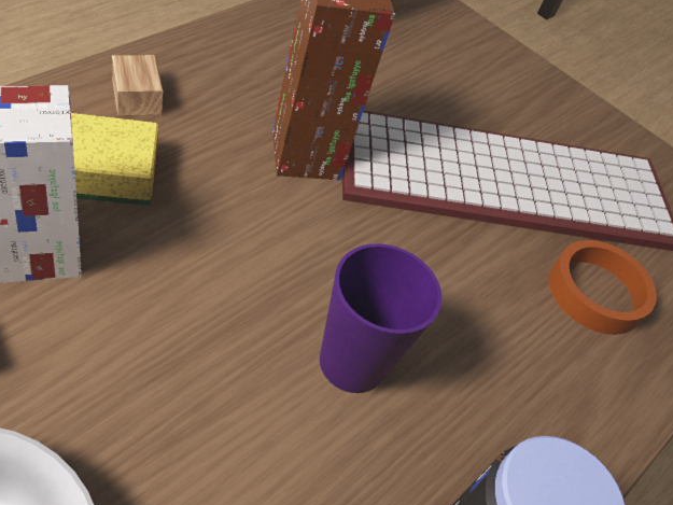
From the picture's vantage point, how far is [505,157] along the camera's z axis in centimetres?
80.4

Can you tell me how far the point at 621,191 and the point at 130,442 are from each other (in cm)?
57.1

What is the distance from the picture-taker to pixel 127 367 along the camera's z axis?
1.851 feet

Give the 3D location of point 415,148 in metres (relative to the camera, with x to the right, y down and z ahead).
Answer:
(0.082, -0.110, 0.780)

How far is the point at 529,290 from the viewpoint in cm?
71.3

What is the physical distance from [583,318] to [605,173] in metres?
0.206

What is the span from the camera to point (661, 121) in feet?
7.261

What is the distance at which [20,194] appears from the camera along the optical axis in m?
0.514

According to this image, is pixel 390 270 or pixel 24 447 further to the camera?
pixel 390 270

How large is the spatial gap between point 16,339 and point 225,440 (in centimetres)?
18.1

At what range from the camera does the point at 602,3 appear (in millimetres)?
2593

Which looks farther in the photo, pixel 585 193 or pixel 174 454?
pixel 585 193

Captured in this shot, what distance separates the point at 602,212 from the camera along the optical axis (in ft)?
2.563

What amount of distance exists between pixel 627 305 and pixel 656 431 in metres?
0.132

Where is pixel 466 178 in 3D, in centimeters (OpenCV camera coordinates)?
(13.3, -7.6, 76.8)

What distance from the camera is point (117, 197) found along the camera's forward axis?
661mm
